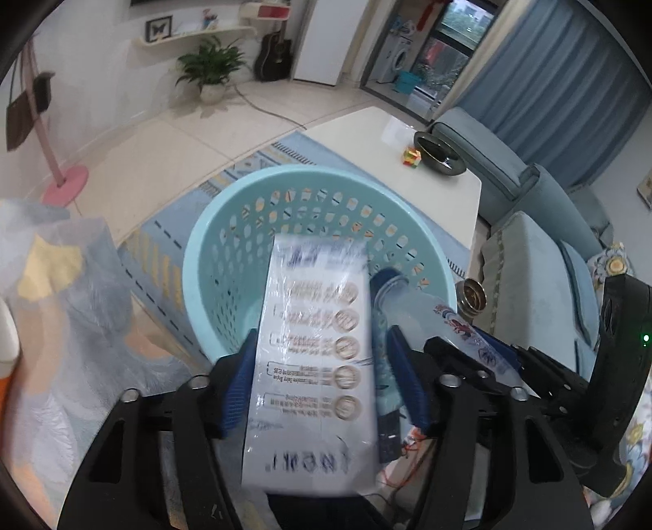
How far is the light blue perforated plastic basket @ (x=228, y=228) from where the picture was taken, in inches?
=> Somewhere near 9.6 in.
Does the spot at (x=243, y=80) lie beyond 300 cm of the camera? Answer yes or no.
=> No
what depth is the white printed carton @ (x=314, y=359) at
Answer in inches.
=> It's 3.9 in away.
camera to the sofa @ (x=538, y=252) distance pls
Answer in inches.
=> About 34.3 in from the camera.
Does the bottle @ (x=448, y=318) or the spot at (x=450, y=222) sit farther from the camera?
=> That's the spot at (x=450, y=222).
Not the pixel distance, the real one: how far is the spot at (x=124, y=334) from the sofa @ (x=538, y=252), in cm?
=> Around 135.2 cm, point to point.
